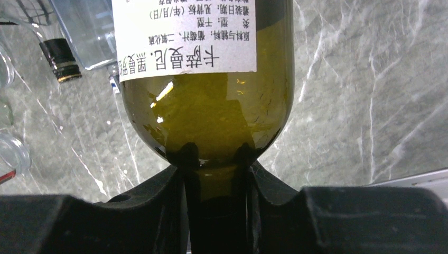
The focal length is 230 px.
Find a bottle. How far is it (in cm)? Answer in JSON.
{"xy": [206, 52], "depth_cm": 7.9}
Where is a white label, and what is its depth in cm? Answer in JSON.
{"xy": [181, 36], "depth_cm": 7.8}
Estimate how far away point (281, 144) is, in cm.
30.8
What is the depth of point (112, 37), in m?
0.236
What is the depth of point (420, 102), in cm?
24.6
